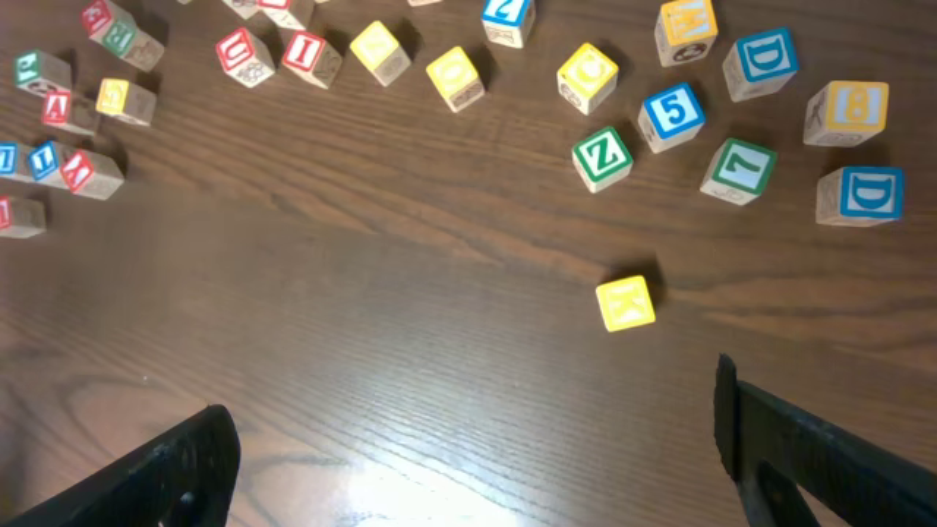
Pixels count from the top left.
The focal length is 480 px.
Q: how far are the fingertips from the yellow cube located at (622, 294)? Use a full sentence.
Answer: The separation between the fingertips and the yellow cube located at (622, 294) measures 23.2 cm.
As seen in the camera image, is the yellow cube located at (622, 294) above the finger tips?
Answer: Yes.
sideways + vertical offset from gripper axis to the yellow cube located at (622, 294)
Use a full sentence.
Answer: The alignment correction needed for the yellow cube located at (622, 294) in gripper coordinates is 10.0 cm right and 7.4 cm down.
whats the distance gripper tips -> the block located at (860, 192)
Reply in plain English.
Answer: Straight-line range from the fingertips to the block located at (860, 192): 30.6 cm.
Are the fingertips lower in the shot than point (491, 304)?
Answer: Yes.
